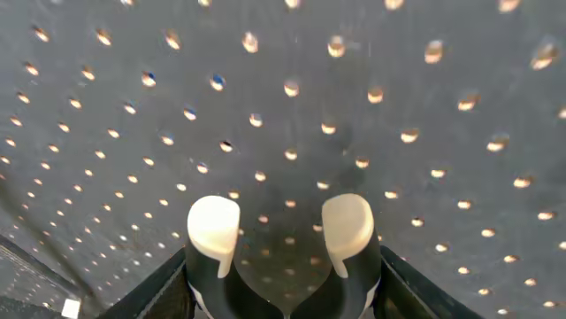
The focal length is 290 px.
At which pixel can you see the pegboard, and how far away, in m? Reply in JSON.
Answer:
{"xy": [398, 98], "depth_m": 0.089}

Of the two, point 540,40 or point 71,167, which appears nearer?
point 540,40

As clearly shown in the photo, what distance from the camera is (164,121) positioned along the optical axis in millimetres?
115

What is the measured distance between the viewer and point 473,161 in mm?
96

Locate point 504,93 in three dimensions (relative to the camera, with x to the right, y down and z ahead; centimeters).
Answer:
(6.6, -1.9, 8.3)

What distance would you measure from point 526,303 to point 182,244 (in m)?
0.173

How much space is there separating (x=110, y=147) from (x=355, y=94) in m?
0.110

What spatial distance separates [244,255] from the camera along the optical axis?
159mm

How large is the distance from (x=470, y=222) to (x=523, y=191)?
0.069 ft

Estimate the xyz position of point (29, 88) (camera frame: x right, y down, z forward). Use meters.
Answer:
(-0.105, -0.031, 0.121)

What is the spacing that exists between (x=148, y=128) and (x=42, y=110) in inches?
2.06

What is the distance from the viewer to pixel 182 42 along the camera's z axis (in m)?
0.095

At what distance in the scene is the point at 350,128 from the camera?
0.325 feet

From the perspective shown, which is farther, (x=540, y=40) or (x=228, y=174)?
(x=228, y=174)

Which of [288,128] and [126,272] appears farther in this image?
[126,272]

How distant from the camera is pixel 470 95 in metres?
0.084

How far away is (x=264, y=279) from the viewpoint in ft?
0.554

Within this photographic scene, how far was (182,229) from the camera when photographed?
156 mm
